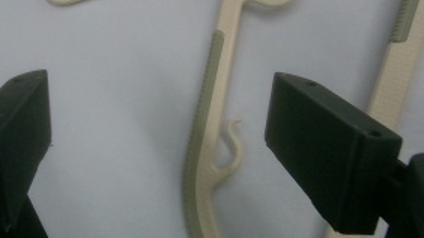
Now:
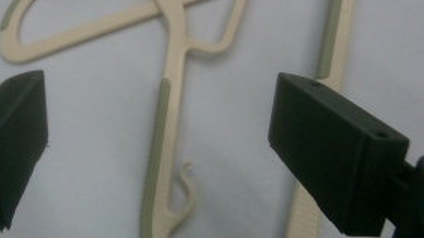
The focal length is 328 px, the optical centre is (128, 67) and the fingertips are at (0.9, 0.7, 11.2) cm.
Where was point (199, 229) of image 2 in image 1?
[244, 186]
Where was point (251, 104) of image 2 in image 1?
[311, 64]
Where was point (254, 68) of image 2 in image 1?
[318, 25]
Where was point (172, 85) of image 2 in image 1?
[225, 38]
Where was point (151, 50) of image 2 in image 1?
out of view
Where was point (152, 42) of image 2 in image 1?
out of view
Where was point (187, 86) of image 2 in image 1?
[240, 41]
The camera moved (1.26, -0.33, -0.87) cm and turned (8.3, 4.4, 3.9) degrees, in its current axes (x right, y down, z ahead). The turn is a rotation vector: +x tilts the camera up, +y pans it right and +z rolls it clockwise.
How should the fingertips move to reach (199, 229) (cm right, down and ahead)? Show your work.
Same point in image 1: (244, 186)
Lens distortion: small
Corrected for the turn = (244, 186) rotated by (-8.3, -4.4, -3.9) degrees = (232, 231)
Shift in x = 232 - 199 = 33 px
Pixels from centre = 232 - 128 = 104 px
Depth = (focal length * move right - pixels from centre * move ahead) / shift = (328 * 1.26 - 104 * (-0.87)) / 33 = (413.28 - (-90.48)) / 33 = 503.76 / 33 = 15.3 cm
Right of the camera = (x - centre x) * depth / focal length = (199 - 128) * 15.3 / 328 = 3.3 cm
Down from the camera = (y - centre y) * depth / focal length = (229 - 67) * 15.3 / 328 = 7.6 cm
From the fingertips = (right, down, depth) - fingertips = (3.3, 7.6, 15.3) - (0.9, 0.7, 11.2) = (2.4, 6.9, 4.1) cm
Would closing now pinch that exact spot? no
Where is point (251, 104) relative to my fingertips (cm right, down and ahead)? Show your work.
Same point in image 1: (311, 64)
Lens distortion: small
Corrected for the turn = (311, 64) rotated by (-8.3, -4.4, -3.9) degrees = (281, 100)
Shift in x = 281 - 251 = 30 px
Pixels from centre = 281 - 128 = 153 px
Depth = (focal length * move right - pixels from centre * move ahead) / shift = (328 * 1.26 - 153 * (-0.87)) / 30 = (413.28 - (-133.11)) / 30 = 546.39 / 30 = 18.2 cm
Right of the camera = (x - centre x) * depth / focal length = (251 - 128) * 18.2 / 328 = 6.8 cm
Down from the camera = (y - centre y) * depth / focal length = (104 - 67) * 18.2 / 328 = 2.1 cm
From the fingertips = (right, down, depth) - fingertips = (6.8, 2.1, 18.2) - (0.9, 0.7, 11.2) = (5.9, 1.4, 7.0) cm
Would closing now pinch that exact spot? no
